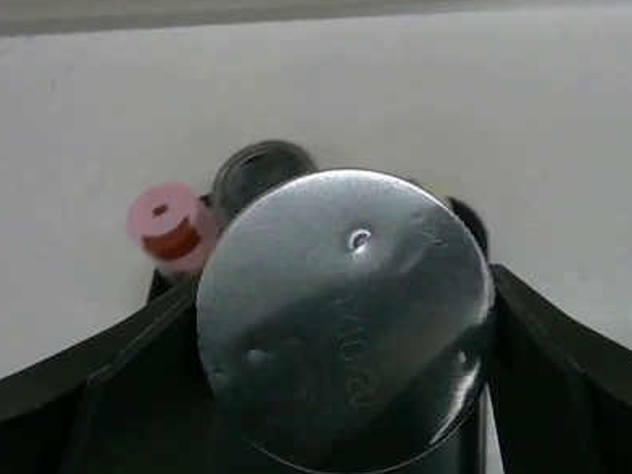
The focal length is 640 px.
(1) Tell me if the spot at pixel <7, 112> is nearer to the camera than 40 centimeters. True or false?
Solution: false
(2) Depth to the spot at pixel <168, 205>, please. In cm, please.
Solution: around 39.6 centimeters
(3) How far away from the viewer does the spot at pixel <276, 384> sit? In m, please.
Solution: around 0.117 meters
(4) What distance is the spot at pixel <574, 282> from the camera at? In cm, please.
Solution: around 42.4 centimeters
